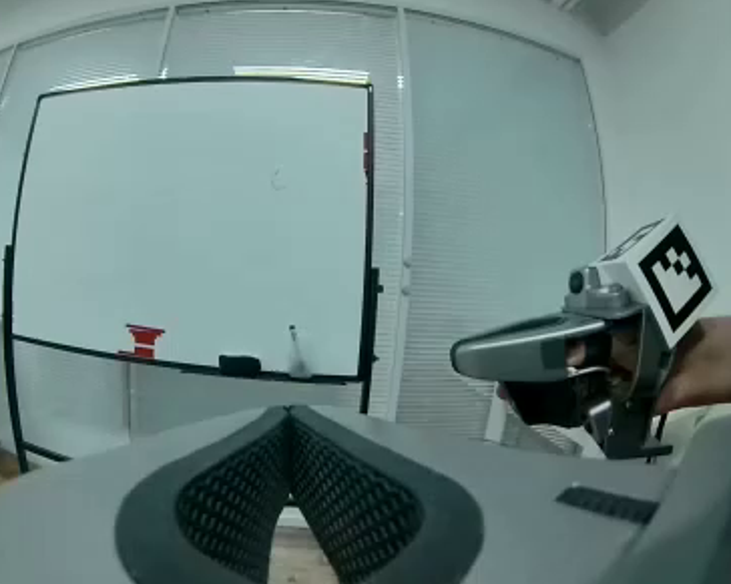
Operator: Which lies at the greater depth: pixel column 454, row 279 or the board at pixel column 193, row 219?
Robot: pixel column 454, row 279
Operator: Camera-to-pixel column 254, row 199 range? Roughly is fine. Don't use digits.
Robot: seventy-nine centimetres
Operator: which one is more distant pixel column 207, row 251 or pixel column 525, row 197
Robot: pixel column 525, row 197
Operator: is the camera less than 80 centimetres away from pixel column 442, row 169
Robot: no
Operator: From this vantage point, how far off is pixel column 444, row 129? Roughly is fine. Don't use digits.
Robot: one hundred twenty-one centimetres
Operator: Depth of pixel column 113, row 67 from the viewer? Roughly is fine. Don't use digits.
Robot: eighty-nine centimetres
